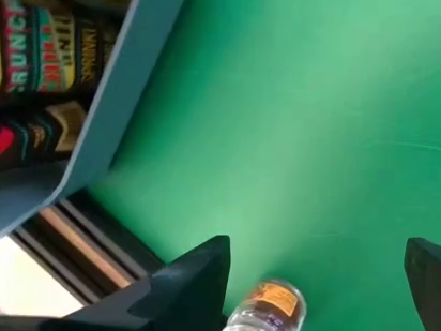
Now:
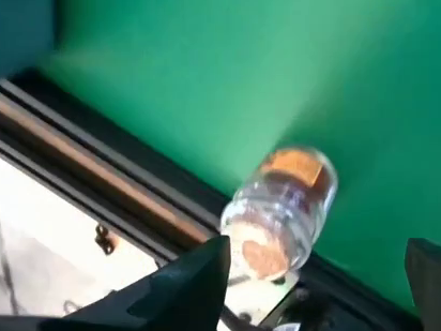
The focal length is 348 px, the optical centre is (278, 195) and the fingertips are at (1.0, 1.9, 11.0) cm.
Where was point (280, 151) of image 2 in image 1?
[267, 285]
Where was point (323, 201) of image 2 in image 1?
[296, 327]
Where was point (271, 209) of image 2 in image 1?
out of view
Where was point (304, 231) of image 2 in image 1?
out of view
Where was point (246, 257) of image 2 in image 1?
out of view
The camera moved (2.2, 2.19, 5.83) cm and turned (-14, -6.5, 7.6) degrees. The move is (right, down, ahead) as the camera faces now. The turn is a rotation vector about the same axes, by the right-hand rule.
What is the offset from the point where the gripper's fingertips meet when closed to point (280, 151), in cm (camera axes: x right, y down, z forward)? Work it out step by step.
Match in image 1: (267, 285)
Lens distortion: small
With the camera's turn undone = (267, 285) rotated by (14, 6.5, -7.6) degrees = (312, 196)
Disparity in y = 196 - 151 = 45 px
Pixels from centre = 196 - 195 = 1 px
Depth = (focal length × move down - pixels from centre × move ahead) / disparity = (348 × 2.19 - 1 × 5.83) / 45 = (762.12 - 5.83) / 45 = 756.29 / 45 = 16.8 cm
Right of the camera = (x - centre x) × depth / focal length = (280 - 278) × 16.8 / 348 = 0.1 cm
Down from the camera = (y - centre y) × depth / focal length = (151 - 195) × 16.8 / 348 = -2.1 cm
Offset = (right, down, depth) - fingertips = (0.1, -2.1, 16.8) - (1.0, 1.9, 11.0) = (-0.9, -4.0, 5.8) cm
If I closed now, would that point be between the fingertips? no
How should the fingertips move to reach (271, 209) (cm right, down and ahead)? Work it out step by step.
Match in image 1: out of view, so can't triangulate
Depth ≈ 13.4 cm
Right of the camera = (x - centre x) × depth / focal length = (271 - 278) × 13.4 / 348 = -0.3 cm
Down from the camera = (y - centre y) × depth / focal length = (209 - 195) × 13.4 / 348 = 0.5 cm
Offset = (right, down, depth) - fingertips = (-0.3, 0.5, 13.4) - (1.0, 1.9, 11.0) = (-1.3, -1.4, 2.4) cm
If I closed now, would that point be between the fingertips? no
